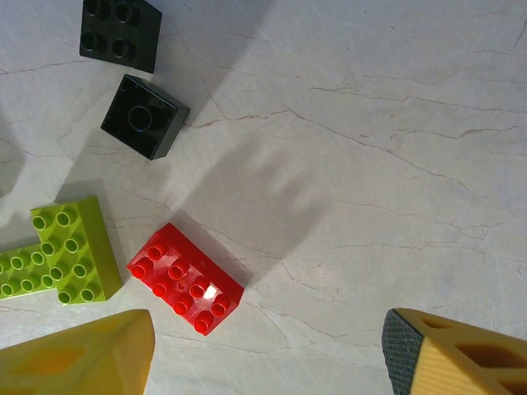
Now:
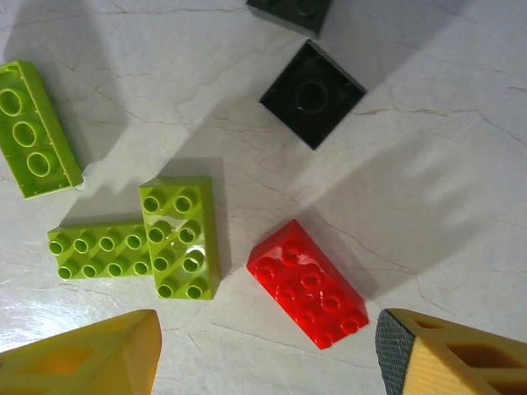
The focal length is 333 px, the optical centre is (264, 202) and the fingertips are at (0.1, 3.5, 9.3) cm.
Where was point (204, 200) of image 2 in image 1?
[84, 214]
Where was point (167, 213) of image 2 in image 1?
[55, 229]
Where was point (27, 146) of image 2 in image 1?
out of view
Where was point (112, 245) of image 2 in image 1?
[21, 264]
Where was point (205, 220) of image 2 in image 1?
[87, 231]
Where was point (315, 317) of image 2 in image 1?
[188, 305]
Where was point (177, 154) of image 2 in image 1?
[67, 180]
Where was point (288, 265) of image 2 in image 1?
[155, 261]
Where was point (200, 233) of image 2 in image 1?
[86, 243]
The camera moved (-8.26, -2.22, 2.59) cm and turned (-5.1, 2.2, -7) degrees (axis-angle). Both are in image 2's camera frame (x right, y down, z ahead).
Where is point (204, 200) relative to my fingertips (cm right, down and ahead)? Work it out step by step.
Match in image 1: (84, 214)
Lens distortion: small
With the camera's turn undone = (84, 214) rotated by (5.1, -2.2, 7) degrees = (68, 161)
Disparity in x = 68 - 204 = -136 px
Pixels from centre = 68 - 264 = -196 px
Depth = (focal length × move right - pixels from centre × move ahead) / disparity = (333 × (-8.26) - (-196) × 2.59) / (-136) = (-2750.58 - (-507.64)) / (-136) = -2242.94 / (-136) = 16.5 cm
Right of the camera = (x - centre x) × depth / focal length = (204 - 264) × 16.5 / 333 = -3.0 cm
Down from the camera = (y - centre y) × depth / focal length = (200 - 202) × 16.5 / 333 = -0.1 cm
From the fingertips = (right, down, depth) - fingertips = (-3.0, -0.1, 16.5) - (0.1, 3.5, 9.3) = (-3.1, -3.6, 7.2) cm
If I closed now, would that point be between the fingertips? no
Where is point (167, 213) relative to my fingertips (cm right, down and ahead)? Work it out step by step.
Match in image 1: (55, 229)
Lens distortion: small
With the camera's turn undone = (55, 229) rotated by (5.1, -2.2, 7) degrees = (37, 173)
Disparity in x = 37 - 167 = -130 px
Pixels from centre = 37 - 264 = -227 px
Depth = (focal length × move right - pixels from centre × move ahead) / disparity = (333 × (-8.26) - (-227) × 2.59) / (-130) = (-2750.58 - (-587.93)) / (-130) = -2162.65 / (-130) = 16.6 cm
Right of the camera = (x - centre x) × depth / focal length = (167 - 264) × 16.6 / 333 = -4.8 cm
Down from the camera = (y - centre y) × depth / focal length = (213 - 202) × 16.6 / 333 = 0.5 cm
From the fingertips = (right, down, depth) - fingertips = (-4.8, 0.5, 16.6) - (0.1, 3.5, 9.3) = (-4.9, -3.0, 7.3) cm
If I closed now, would that point be between the fingertips? no
